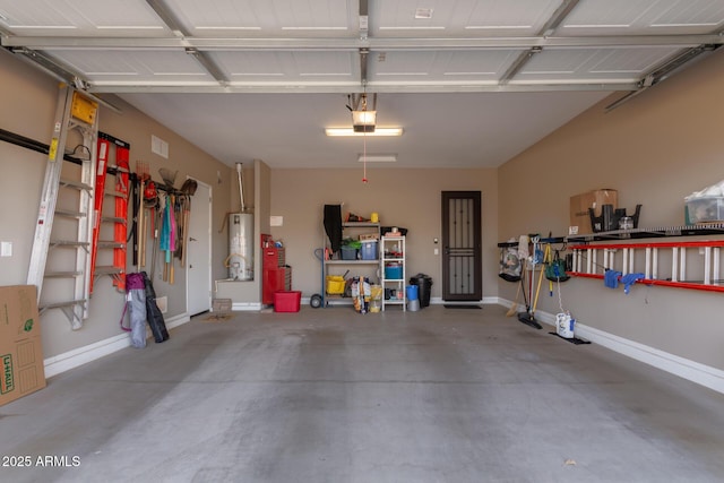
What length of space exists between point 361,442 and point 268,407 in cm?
85

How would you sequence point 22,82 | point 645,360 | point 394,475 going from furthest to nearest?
point 645,360, point 22,82, point 394,475

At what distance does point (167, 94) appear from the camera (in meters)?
3.74

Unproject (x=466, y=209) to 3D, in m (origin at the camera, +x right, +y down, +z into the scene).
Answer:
(2.38, -0.72, 7.31)

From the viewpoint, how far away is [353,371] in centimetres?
322

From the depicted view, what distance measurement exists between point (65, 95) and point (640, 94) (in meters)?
5.94

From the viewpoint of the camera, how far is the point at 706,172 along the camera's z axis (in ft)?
9.37

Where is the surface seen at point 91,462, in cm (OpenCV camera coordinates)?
(-157, 128, 186)

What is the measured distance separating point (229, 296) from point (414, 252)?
13.2 feet

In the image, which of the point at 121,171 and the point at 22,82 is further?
the point at 121,171

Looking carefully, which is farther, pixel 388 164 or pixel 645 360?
pixel 388 164

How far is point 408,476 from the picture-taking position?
68.6 inches

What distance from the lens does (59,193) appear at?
10.4 feet

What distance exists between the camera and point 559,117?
14.7 ft

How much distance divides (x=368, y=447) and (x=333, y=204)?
5.72 metres

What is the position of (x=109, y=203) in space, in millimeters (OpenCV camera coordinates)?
(-2999, -456, 3805)

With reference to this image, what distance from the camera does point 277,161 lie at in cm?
673

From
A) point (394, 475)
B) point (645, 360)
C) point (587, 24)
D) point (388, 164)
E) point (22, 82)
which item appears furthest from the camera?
point (388, 164)

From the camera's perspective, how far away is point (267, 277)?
21.4ft

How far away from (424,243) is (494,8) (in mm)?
5373

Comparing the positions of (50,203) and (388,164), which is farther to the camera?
(388,164)

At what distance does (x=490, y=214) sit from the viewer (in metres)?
7.27

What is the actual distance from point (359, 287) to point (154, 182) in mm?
3823
